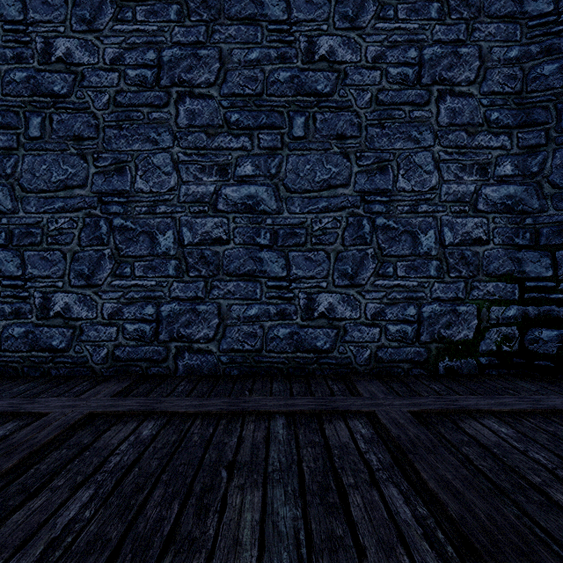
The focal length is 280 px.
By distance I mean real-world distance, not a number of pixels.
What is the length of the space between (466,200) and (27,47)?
623 centimetres

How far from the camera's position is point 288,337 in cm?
379

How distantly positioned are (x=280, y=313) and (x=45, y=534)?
2.78 meters

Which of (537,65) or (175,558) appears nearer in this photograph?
(175,558)

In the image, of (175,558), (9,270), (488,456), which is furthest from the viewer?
(9,270)

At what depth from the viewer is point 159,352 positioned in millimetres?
3773

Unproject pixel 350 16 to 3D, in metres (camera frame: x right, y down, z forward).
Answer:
(0.93, -3.58, 3.80)

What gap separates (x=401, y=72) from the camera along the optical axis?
3.81 meters

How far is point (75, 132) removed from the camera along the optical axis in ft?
12.3

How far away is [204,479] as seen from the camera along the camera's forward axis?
1784mm

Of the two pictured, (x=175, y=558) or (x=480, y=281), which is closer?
(x=175, y=558)

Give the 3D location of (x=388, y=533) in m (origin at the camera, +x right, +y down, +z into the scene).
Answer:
(0.53, 1.26, 1.40)

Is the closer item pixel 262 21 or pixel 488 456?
pixel 488 456

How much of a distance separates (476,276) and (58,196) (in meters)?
5.72

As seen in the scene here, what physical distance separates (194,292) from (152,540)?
8.88 feet

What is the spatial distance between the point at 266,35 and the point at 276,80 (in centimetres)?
62

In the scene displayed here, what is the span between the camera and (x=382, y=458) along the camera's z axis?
1997 mm

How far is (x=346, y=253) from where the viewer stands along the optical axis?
12.5 ft

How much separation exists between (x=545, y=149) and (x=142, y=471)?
569cm

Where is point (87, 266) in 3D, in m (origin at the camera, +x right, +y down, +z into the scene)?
(-2.59, -0.21, 3.76)

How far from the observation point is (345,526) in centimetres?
144

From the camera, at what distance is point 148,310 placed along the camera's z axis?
377 centimetres

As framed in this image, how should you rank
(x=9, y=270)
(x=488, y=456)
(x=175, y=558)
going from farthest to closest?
1. (x=9, y=270)
2. (x=488, y=456)
3. (x=175, y=558)
